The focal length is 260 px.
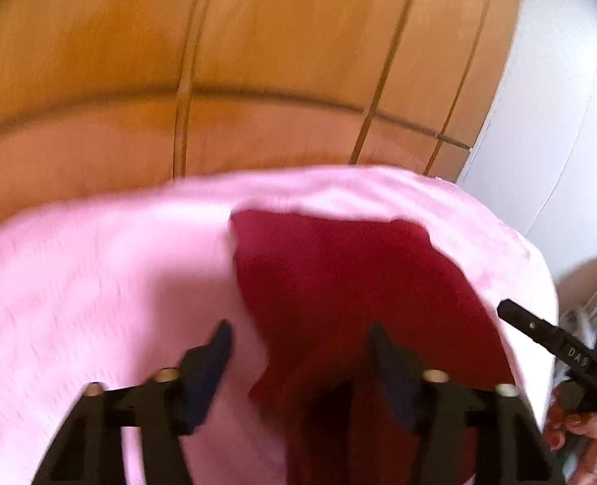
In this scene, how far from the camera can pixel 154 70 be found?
0.828 ft

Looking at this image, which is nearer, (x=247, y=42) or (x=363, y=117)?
(x=247, y=42)

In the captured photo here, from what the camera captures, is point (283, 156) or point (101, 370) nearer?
point (101, 370)

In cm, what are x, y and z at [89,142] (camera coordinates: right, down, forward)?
(-27.8, -13.9, 25.4)

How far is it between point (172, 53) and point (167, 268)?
277 millimetres

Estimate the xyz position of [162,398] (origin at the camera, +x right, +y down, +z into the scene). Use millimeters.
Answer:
(-40, 44, 59)

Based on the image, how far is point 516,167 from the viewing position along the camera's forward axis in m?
0.778

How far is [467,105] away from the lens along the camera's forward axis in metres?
0.700

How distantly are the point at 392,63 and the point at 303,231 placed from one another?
1.588ft

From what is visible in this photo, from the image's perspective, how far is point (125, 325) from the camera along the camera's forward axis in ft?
0.542

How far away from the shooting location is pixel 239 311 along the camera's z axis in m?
0.207

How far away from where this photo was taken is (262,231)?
20.9cm

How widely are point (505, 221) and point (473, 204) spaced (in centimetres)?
42.6

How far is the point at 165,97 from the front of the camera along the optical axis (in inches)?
11.33

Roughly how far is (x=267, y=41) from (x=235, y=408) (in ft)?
1.450

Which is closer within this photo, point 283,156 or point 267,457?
point 267,457

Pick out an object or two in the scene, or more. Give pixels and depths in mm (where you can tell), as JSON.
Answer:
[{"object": "white wall", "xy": [565, 122]}, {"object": "dark red garment", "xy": [354, 289]}, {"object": "pink cloth", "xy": [84, 281], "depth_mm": 181}]

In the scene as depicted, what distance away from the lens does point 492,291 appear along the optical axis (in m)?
0.331
